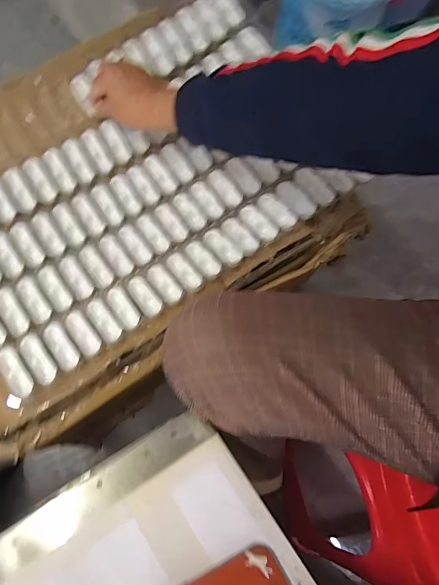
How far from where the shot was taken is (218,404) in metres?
0.375

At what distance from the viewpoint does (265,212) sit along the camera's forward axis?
569 mm

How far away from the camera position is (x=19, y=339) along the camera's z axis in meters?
0.459

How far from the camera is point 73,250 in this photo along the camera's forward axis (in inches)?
20.86

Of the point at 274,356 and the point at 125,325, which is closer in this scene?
the point at 274,356

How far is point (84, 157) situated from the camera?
57.2cm

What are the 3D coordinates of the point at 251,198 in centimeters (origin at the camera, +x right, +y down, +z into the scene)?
(3.9, -12.6, 58.3)

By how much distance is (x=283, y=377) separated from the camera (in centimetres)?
37.0

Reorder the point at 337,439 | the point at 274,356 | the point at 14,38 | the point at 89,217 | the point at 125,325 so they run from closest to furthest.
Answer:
1. the point at 274,356
2. the point at 337,439
3. the point at 125,325
4. the point at 89,217
5. the point at 14,38

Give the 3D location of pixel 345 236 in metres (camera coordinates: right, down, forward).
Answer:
(0.161, -0.069, 0.568)

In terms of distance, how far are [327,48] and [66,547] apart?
0.489m

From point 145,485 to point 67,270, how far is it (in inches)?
11.57

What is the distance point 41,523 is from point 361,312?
380 mm

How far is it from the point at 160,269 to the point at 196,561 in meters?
0.349

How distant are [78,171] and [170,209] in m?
0.146

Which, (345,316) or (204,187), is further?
(204,187)

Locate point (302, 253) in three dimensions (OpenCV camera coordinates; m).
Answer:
(0.105, -0.047, 0.556)

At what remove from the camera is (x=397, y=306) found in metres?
0.434

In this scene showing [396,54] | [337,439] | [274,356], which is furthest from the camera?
[337,439]

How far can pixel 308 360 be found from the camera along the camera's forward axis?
37.1 cm

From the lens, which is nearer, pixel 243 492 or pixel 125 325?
pixel 243 492

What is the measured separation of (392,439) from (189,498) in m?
0.208

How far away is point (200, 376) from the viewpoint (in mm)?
369
